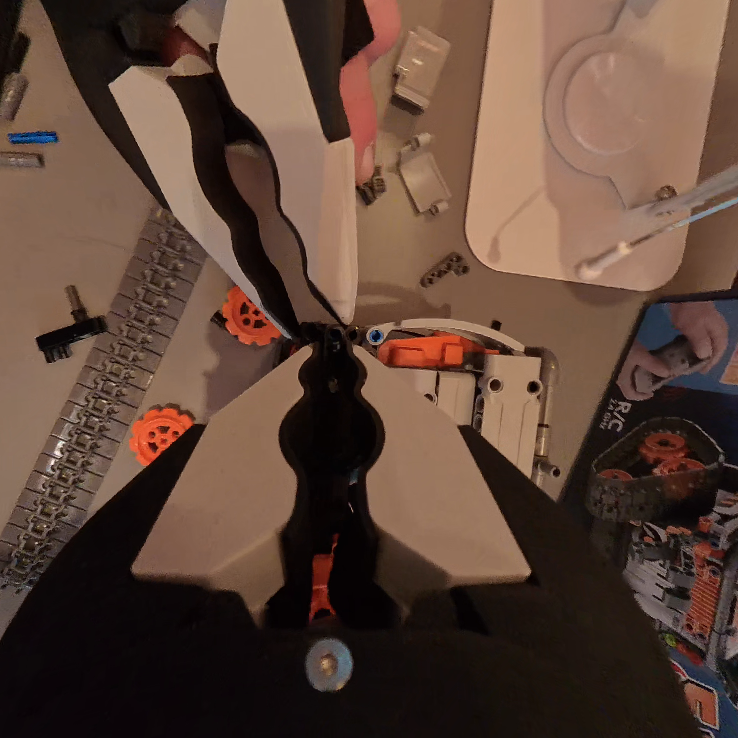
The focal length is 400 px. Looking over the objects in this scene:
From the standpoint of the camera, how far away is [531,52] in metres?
0.283

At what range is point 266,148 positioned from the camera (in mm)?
125

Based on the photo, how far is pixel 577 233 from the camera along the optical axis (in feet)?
0.986

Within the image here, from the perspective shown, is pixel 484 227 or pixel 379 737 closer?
pixel 379 737

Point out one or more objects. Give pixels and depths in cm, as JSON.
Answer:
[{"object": "white tray", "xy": [592, 237], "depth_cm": 30.3}, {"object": "model", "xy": [504, 398], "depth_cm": 16.7}]

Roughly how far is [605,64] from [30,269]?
38.1 centimetres

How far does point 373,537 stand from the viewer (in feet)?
0.229

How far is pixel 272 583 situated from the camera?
68 millimetres

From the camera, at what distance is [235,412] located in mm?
94

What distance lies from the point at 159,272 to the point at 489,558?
243 millimetres

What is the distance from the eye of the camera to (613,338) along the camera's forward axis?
0.318m

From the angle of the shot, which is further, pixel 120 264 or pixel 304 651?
pixel 120 264

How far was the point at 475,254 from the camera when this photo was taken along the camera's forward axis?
0.285m

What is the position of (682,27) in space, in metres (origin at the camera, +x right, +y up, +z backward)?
(0.208, 0.229, -0.304)

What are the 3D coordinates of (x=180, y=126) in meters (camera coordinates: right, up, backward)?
(-0.061, 0.077, -0.128)

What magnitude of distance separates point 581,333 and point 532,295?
0.159ft

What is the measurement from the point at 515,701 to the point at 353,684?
0.019 meters
